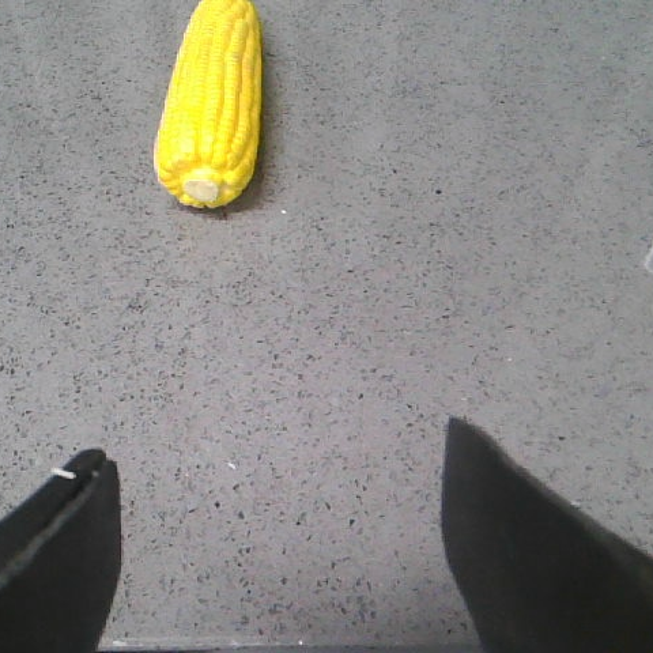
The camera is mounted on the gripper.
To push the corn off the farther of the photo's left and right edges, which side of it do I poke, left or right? left
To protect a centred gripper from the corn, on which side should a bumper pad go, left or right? left
